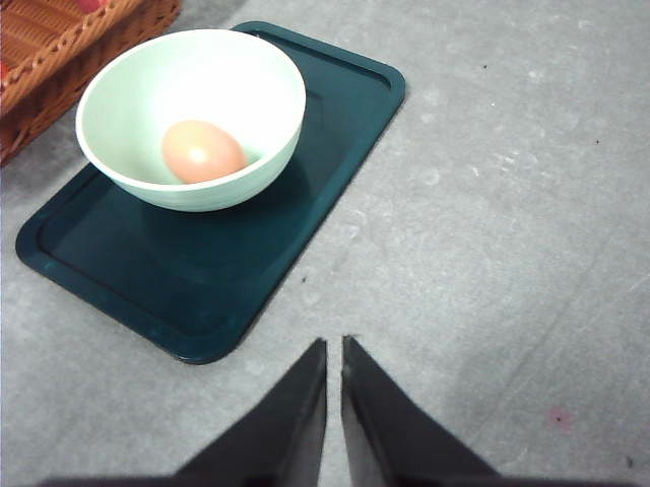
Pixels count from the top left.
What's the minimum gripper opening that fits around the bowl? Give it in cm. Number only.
12.3
